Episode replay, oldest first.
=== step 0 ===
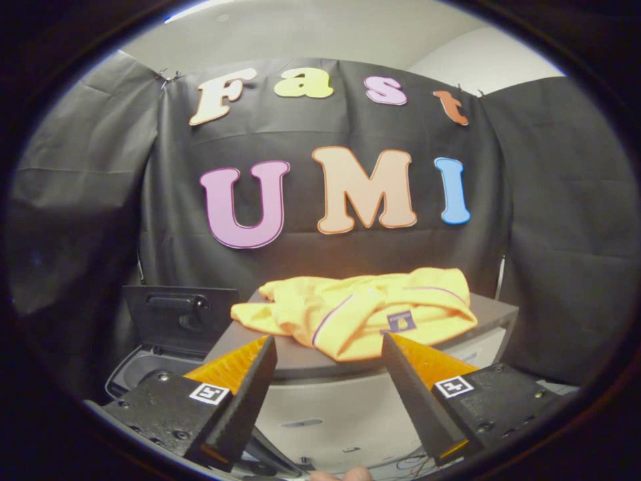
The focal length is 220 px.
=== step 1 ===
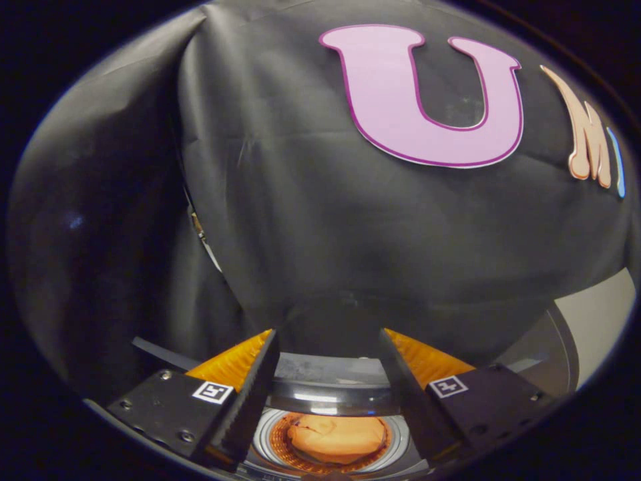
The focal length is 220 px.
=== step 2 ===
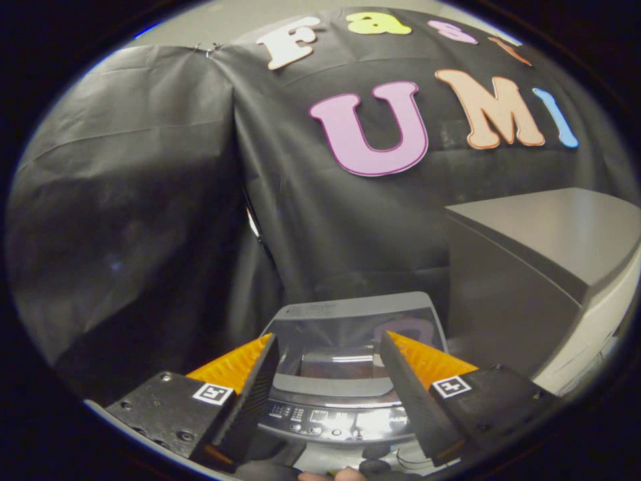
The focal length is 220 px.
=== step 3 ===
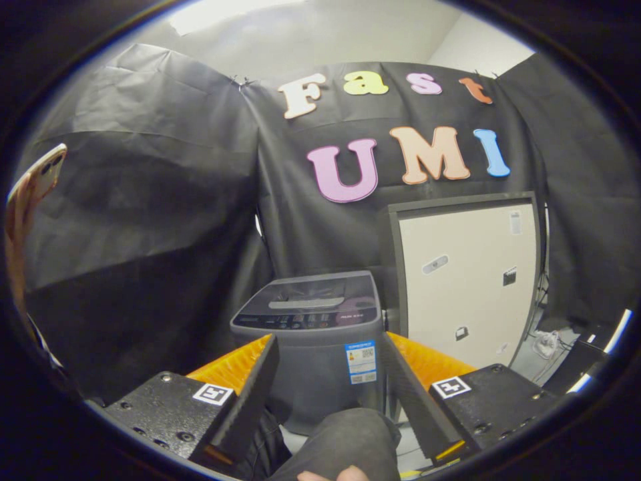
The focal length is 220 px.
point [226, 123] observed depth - 23.5 cm
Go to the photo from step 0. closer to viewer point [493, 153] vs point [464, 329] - Point [464, 329]
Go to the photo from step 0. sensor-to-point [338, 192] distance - 63.3 cm
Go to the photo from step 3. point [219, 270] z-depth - 22.5 cm
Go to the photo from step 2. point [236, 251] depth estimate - 18.3 cm
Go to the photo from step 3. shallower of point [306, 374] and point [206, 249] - Point [306, 374]
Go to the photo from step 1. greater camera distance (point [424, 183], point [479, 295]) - Point [479, 295]
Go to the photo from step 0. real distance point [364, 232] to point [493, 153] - 88.2 cm
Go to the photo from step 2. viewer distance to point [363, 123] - 15.3 cm
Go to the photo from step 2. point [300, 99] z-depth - 15.9 cm
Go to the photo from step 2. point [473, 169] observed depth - 13.7 cm
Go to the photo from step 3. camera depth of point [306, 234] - 28.9 cm
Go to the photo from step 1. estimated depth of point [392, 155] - 23.3 cm
